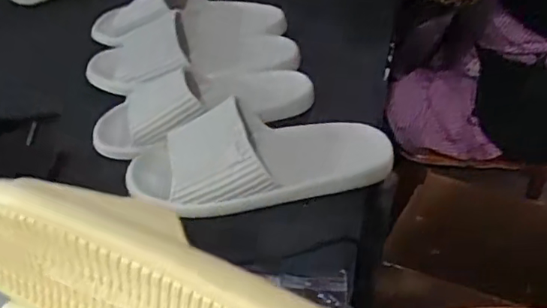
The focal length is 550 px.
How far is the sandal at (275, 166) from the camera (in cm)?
55.9
